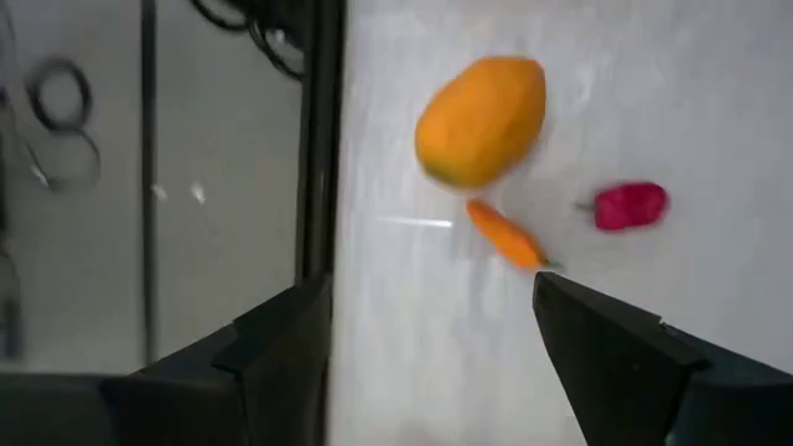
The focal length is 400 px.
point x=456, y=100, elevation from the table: 5 cm.
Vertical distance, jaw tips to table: 13 cm.
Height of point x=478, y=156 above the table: 5 cm.
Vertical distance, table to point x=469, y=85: 5 cm.
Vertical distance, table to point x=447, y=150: 5 cm.
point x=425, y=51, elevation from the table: 0 cm.
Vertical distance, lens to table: 24 cm.
